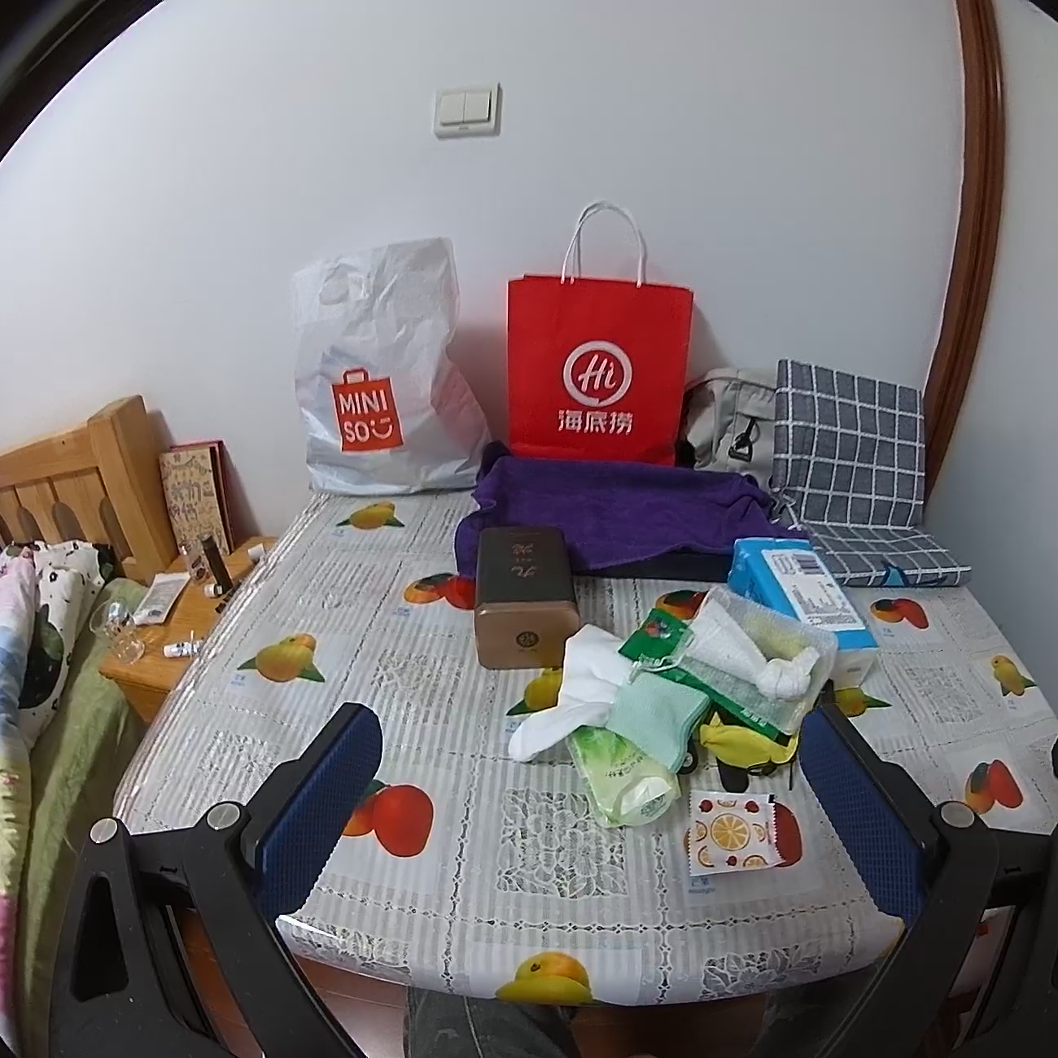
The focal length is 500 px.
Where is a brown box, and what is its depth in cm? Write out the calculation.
Location: (525, 611)
Edge pixels: (476, 597), (574, 597)
Size in pixels = 574 − 476 = 98 px
Real size ≈ 7.6 cm
Depth = focal length × real size / size in pixels = 500 × 7.6 / 98 = 38.8 cm
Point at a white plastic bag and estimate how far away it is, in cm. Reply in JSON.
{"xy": [394, 420], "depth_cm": 53.4}
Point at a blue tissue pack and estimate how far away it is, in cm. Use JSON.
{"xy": [783, 574], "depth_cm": 43.6}
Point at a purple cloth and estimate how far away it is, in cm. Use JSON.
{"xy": [615, 512], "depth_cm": 61.4}
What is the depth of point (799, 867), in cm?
26.6
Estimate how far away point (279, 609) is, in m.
0.427
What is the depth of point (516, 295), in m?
0.539
